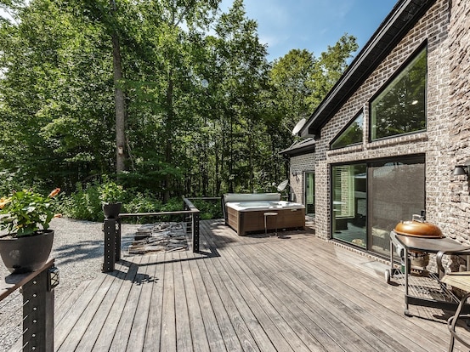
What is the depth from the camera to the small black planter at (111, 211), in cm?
404.7
